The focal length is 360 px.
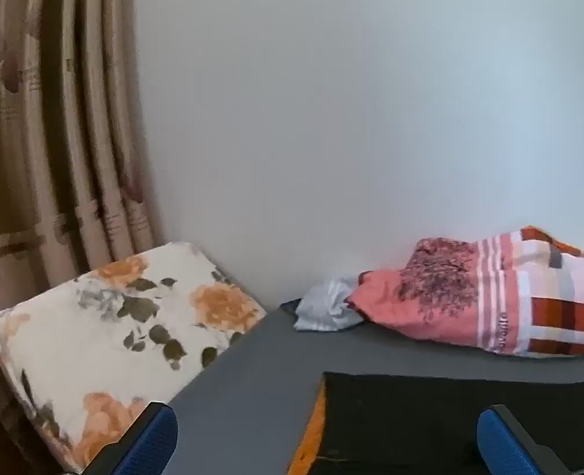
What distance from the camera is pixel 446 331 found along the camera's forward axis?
570mm

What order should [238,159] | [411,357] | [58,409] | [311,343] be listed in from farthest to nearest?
[238,159]
[311,343]
[411,357]
[58,409]

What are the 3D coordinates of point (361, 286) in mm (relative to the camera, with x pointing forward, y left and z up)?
(712, -141, -98)

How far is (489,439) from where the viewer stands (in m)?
0.085

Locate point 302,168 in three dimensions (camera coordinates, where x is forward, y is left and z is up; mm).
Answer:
(822, -23, 161)

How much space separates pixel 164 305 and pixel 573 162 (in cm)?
90.9

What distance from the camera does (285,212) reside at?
869 millimetres

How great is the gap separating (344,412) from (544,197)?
577 mm

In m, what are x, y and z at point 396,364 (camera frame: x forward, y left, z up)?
(0.574, -0.183, -0.219)

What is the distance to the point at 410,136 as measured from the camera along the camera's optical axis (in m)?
0.696

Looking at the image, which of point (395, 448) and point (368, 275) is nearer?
point (395, 448)

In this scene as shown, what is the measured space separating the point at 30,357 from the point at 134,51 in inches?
36.79

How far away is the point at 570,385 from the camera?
39.7cm

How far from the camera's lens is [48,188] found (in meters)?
0.740

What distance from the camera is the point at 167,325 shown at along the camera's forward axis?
67.9 cm

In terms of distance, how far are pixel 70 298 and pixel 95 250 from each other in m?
0.293

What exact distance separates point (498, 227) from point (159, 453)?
742 millimetres

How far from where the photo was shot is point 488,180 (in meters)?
0.645

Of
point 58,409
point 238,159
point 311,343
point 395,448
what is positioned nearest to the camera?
point 395,448

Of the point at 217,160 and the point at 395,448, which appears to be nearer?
the point at 395,448

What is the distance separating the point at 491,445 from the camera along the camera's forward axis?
8.3 centimetres

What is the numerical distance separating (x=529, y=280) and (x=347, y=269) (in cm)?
42.2

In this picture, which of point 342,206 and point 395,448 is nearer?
point 395,448
